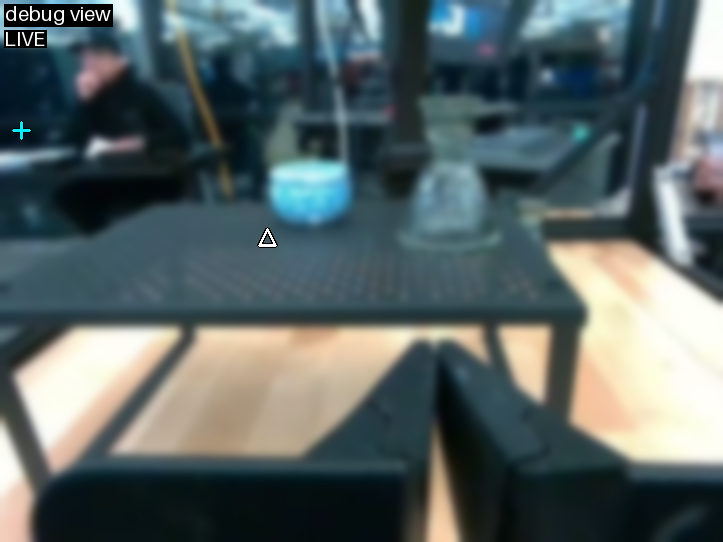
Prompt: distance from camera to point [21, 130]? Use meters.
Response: 3.41

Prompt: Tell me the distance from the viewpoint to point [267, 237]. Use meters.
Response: 0.36

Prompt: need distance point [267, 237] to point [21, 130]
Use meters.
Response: 3.90

